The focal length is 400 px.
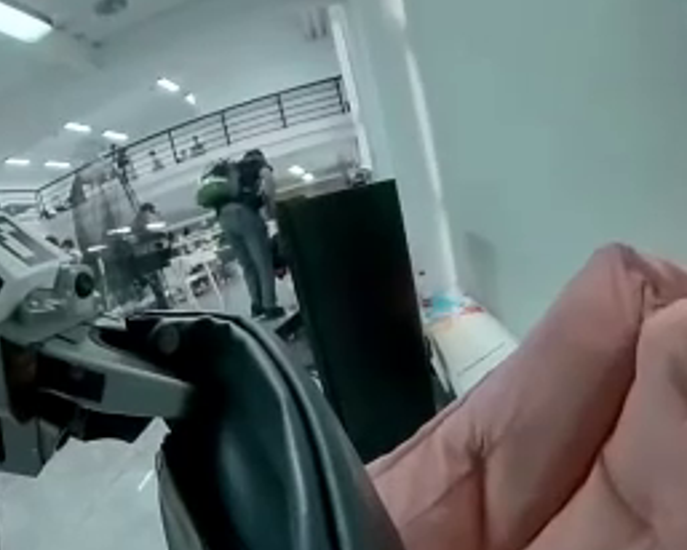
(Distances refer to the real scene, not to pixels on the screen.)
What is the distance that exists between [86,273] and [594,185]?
0.74 metres

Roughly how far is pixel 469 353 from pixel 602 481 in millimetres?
1146

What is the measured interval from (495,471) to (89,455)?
109.26 inches

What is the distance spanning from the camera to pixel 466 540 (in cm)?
43.1

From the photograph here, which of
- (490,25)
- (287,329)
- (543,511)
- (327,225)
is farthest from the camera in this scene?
(287,329)

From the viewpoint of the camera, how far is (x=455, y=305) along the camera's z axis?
6.690 feet

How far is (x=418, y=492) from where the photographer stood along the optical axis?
18.47 inches

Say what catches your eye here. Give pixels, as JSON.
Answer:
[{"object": "black strap", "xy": [314, 529]}]

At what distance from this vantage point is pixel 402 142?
2.15m

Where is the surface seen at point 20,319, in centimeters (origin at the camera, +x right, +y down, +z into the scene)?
(-19.1, 1.6, 20.7)

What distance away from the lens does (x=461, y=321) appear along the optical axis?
1827 millimetres

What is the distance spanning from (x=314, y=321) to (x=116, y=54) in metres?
3.25

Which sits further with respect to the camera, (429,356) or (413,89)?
(413,89)

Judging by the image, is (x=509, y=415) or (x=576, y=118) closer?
(x=509, y=415)

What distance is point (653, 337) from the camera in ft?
1.10

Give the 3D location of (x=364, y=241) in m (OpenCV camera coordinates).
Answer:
(0.069, -0.110, 1.335)

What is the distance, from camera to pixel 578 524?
0.34 meters

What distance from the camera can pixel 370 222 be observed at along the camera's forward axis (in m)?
1.32
